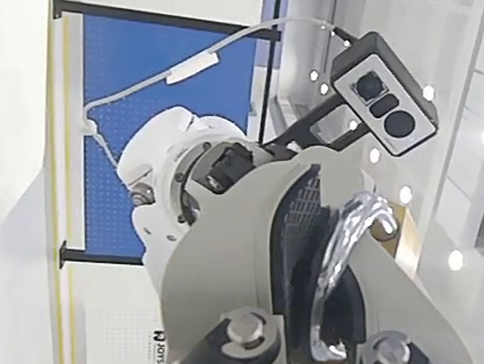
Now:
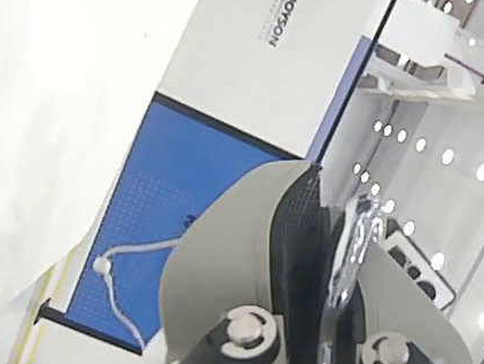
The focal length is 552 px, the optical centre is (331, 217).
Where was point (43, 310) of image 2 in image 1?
[63, 254]
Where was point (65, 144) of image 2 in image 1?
out of view
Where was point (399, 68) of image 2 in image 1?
out of view
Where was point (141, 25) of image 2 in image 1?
out of view
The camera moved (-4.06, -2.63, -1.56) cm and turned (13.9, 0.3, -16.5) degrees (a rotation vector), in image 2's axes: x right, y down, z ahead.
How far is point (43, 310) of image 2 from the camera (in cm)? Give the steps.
Match in image 1: (63, 254)
Lens distortion: too large to triangulate
Depth by eye ≈ 331.6 cm
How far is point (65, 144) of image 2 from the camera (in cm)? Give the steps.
Match in image 1: out of view, so can't triangulate
Depth by eye ≈ 43.4 cm
